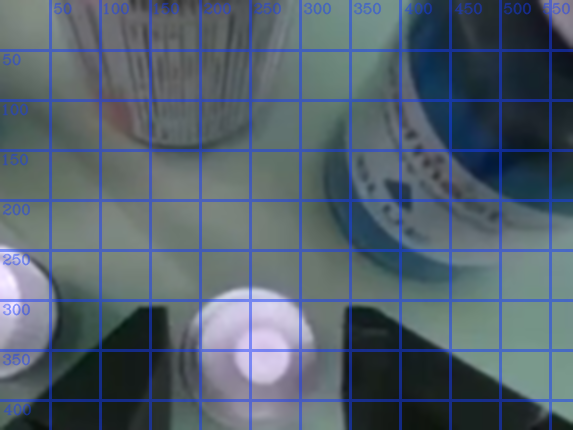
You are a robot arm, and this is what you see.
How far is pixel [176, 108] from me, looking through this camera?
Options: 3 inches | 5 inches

5 inches

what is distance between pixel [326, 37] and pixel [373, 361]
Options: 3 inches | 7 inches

3 inches

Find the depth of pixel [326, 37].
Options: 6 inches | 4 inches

6 inches

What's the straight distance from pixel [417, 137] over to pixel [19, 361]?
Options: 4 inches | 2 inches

2 inches

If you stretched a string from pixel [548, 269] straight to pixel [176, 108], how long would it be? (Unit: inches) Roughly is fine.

3 inches.

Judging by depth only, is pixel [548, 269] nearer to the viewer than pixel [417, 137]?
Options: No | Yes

No

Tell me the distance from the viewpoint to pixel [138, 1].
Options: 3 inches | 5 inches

3 inches

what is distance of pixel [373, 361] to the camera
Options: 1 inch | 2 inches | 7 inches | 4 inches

4 inches

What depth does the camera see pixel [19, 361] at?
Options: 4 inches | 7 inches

4 inches

